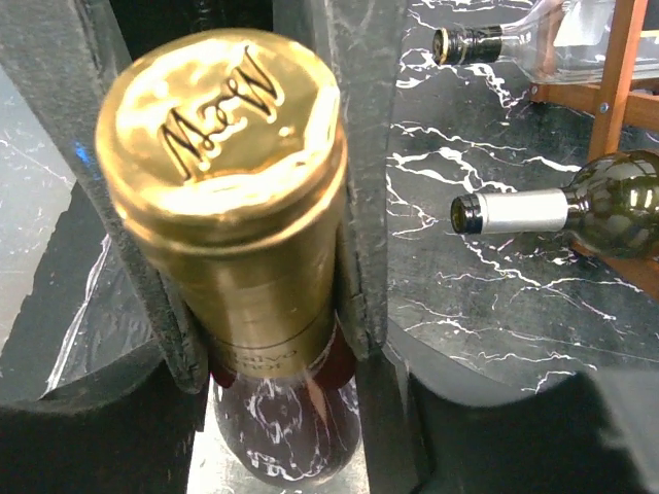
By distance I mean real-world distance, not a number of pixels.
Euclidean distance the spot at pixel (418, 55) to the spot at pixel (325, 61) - 44.0 cm
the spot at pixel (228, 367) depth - 9.8 cm
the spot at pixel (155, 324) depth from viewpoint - 8.0 cm
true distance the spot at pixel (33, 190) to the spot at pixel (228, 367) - 40.0 cm
